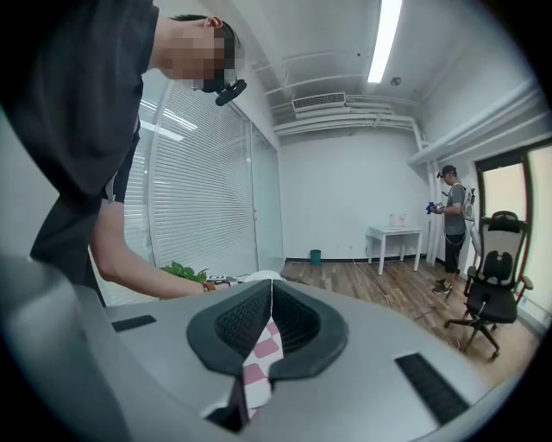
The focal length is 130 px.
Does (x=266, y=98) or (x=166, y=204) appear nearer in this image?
(x=166, y=204)

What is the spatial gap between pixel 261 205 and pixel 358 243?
1.960 meters

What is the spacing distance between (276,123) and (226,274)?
2.871m

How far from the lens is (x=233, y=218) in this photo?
112.6cm

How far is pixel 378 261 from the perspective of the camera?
2.099m

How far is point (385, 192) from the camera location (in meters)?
2.049

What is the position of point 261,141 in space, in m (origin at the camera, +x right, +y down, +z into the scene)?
(-0.210, -1.149, 1.775)

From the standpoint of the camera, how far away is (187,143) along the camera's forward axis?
26.24 inches

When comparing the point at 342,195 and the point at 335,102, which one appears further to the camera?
the point at 342,195

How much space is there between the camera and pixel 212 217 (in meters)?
0.889

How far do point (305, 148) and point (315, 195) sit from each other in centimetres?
103.4

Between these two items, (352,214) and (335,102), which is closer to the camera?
(335,102)

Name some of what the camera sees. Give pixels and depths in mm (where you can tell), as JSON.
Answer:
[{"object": "small white table", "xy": [397, 230], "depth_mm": 1643}, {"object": "office chair", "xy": [492, 290]}]

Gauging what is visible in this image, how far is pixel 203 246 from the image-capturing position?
79.2cm

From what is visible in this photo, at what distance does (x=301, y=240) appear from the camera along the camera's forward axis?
256.4 centimetres

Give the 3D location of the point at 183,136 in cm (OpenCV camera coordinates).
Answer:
(-57.6, -50.5, 63.1)

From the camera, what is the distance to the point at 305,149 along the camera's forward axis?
2.498m

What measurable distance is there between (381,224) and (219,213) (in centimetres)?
271.7
